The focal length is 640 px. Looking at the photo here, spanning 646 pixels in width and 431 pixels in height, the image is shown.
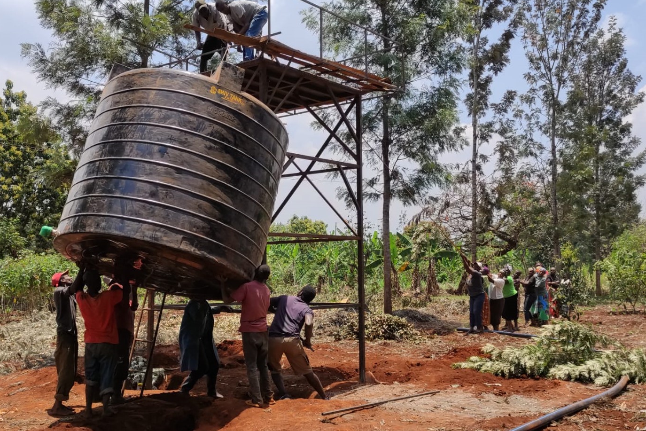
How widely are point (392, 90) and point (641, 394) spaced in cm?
584

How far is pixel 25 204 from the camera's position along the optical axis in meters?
25.8

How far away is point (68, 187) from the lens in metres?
18.2

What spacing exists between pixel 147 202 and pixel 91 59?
8045 mm

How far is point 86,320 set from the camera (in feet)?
23.6

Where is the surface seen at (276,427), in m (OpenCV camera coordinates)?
(-0.47, 2.15, 6.49)

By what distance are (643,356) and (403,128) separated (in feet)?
30.6

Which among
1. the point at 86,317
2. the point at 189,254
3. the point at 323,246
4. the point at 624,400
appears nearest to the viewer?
the point at 189,254

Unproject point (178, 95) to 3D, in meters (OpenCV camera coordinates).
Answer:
(-1.43, -1.19, 6.29)

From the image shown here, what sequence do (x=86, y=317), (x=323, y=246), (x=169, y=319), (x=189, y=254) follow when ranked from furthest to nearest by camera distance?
(x=323, y=246) > (x=169, y=319) > (x=86, y=317) > (x=189, y=254)

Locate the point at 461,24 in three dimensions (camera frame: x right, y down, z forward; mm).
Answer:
(3799, -5245, 17360)

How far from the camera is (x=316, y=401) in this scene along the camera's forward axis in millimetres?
7975

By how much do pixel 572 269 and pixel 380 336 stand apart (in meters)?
9.82

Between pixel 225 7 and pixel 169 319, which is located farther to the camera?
pixel 169 319

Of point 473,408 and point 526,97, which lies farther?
point 526,97

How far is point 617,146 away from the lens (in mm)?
29629

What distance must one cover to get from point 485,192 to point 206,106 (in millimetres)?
19355

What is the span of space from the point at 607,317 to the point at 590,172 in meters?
8.26

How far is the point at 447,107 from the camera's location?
1741cm

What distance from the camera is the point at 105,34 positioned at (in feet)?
40.7

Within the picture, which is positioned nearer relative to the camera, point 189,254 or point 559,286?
point 189,254

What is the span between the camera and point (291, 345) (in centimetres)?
822

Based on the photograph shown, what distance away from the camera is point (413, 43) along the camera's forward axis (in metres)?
17.2
